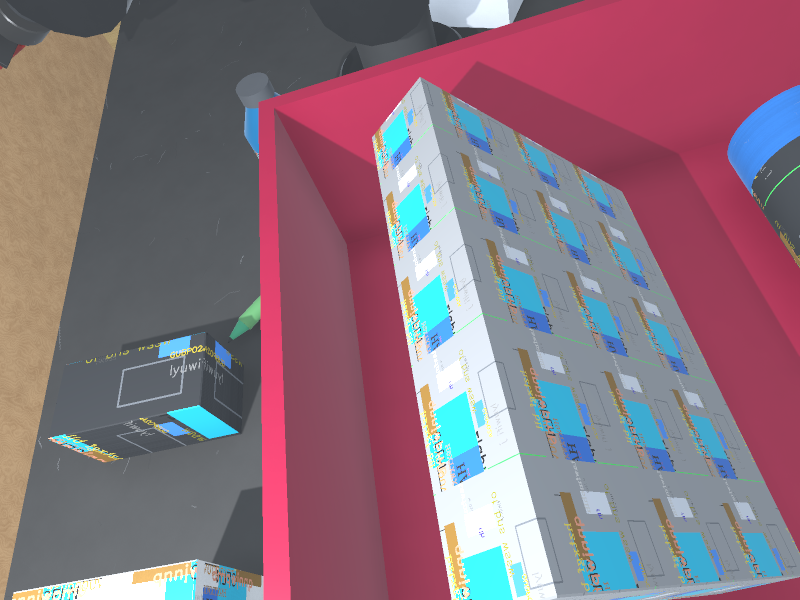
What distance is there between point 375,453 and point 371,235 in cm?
20.9

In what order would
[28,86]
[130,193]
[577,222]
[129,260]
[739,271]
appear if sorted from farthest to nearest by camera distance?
1. [28,86]
2. [130,193]
3. [129,260]
4. [739,271]
5. [577,222]

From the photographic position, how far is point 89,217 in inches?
26.41

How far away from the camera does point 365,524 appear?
0.374 meters

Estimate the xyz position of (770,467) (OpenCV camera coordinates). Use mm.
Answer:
(239, 108, 369)

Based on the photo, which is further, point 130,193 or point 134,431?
point 130,193

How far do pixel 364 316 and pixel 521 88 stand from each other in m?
0.225

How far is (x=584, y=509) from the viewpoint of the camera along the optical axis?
225 millimetres

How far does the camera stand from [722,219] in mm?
469

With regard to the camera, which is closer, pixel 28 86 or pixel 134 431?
pixel 134 431

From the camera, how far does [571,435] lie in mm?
246

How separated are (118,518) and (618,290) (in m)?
0.421

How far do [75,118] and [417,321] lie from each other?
0.802m

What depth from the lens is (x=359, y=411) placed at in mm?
434

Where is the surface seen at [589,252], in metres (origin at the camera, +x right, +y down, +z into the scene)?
(0.119, -0.030, 0.361)

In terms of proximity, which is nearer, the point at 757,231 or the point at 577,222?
the point at 577,222

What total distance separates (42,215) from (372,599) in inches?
25.65

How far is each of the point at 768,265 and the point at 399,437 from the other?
1.023 ft

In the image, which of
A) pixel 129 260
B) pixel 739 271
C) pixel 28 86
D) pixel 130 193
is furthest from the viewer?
pixel 28 86

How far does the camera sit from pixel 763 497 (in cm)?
32.4

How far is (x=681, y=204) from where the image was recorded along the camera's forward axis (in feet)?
1.592

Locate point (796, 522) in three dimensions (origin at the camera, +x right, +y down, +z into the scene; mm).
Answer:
(243, 136, 351)

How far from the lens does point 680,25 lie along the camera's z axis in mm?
405
